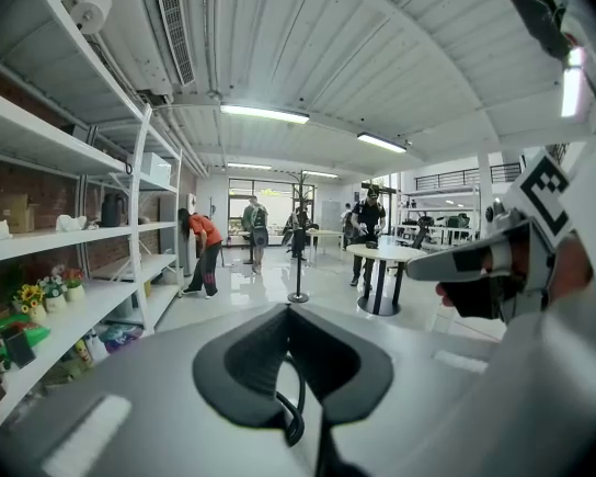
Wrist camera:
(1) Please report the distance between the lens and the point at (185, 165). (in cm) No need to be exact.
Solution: Around 351 cm.
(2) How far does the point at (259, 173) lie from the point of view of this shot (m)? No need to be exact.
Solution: Around 4.72 m.
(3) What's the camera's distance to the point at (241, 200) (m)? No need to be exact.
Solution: Around 4.78 m.
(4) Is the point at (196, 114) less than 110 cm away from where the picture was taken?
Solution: No.
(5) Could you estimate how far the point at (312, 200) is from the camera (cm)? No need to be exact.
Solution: Around 484 cm.
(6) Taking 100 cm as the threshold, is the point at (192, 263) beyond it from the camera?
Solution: Yes.
